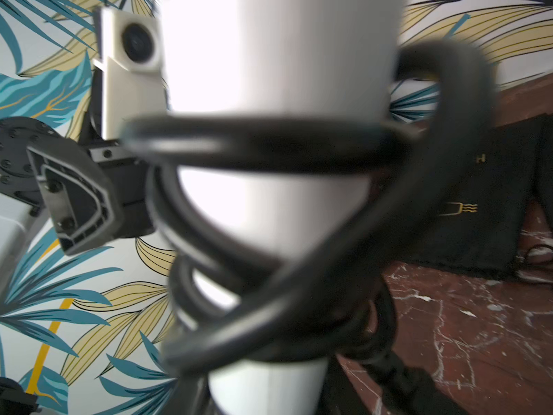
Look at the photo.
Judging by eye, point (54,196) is 12.5 centimetres from the camera.
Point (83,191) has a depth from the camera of 12.9 centimetres.
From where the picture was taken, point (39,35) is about 45.8 centimetres away.
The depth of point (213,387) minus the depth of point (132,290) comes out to -47.8 centimetres.
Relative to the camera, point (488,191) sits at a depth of 37.1 centimetres.
